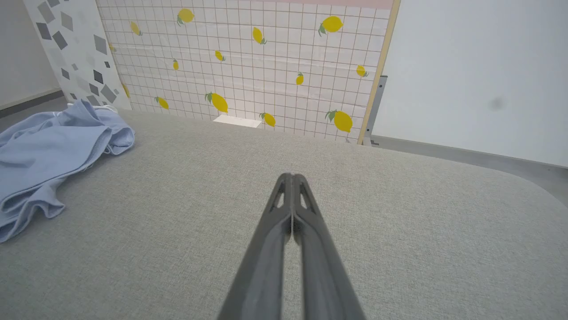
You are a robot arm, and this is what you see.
the spot at pixel (171, 246) vs the spot at pixel (511, 127) farther:
The spot at pixel (511, 127).
nearest pick (the spot at pixel (293, 56), the spot at pixel (516, 248)):
The spot at pixel (516, 248).
the spot at pixel (465, 167) depth from viewpoint:
41.7cm.
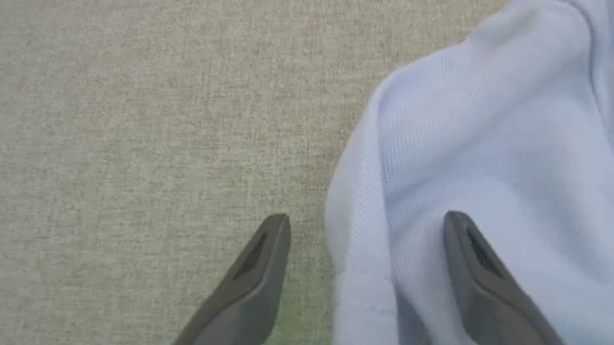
the spot at pixel (223, 203) vs the spot at pixel (257, 236) farther:
The spot at pixel (223, 203).
the spot at pixel (183, 82) depth from viewpoint:
15.3cm.
